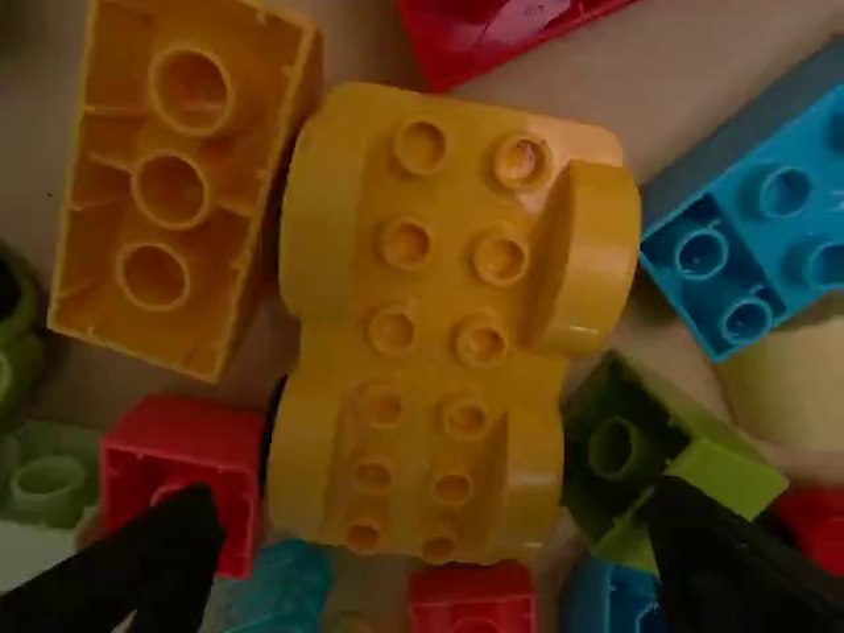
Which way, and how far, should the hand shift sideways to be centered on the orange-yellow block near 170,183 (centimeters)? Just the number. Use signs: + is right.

-4.6

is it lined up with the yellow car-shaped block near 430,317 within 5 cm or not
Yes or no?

yes

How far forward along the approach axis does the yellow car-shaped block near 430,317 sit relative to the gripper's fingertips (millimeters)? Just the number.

11

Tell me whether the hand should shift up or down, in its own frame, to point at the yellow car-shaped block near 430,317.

up

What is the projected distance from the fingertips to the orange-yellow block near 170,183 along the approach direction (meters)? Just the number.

0.020

